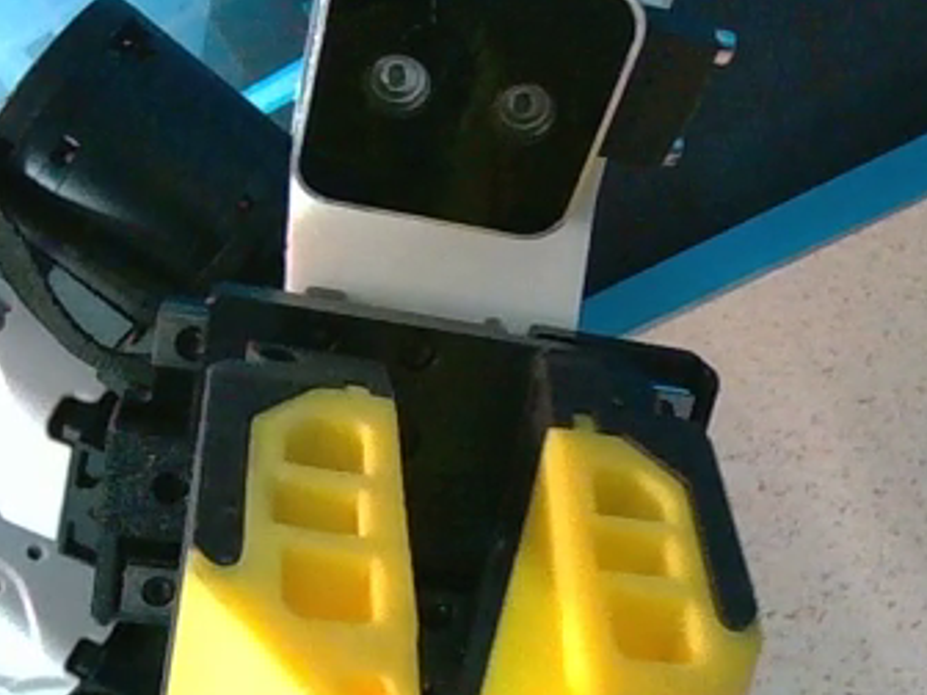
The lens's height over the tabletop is 14.1 in.
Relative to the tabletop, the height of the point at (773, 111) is 2.1 in.
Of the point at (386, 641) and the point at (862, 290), the point at (386, 641) is higher.
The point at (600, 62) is 12.0 in above the tabletop.
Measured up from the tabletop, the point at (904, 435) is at 0.0 in.
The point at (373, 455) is 11.2 in above the tabletop.
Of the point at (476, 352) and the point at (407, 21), the point at (476, 352) is lower.
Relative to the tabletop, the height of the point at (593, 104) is 11.7 in.
